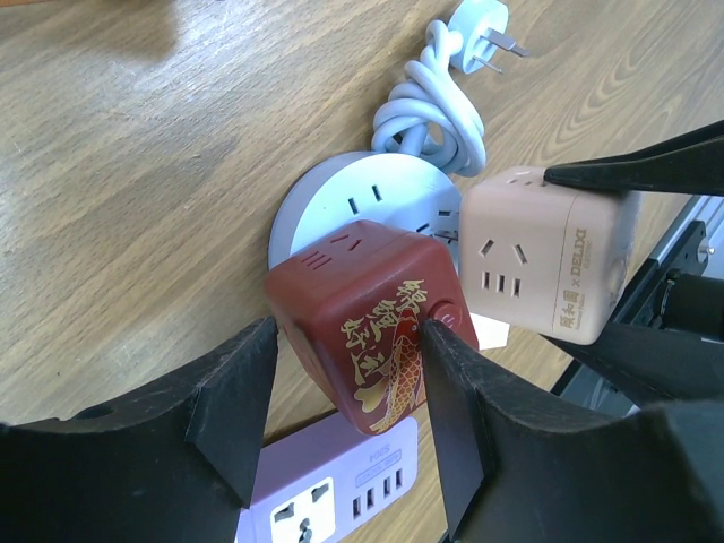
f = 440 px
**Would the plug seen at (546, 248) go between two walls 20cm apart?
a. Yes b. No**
a

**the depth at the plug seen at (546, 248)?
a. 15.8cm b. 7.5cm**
a

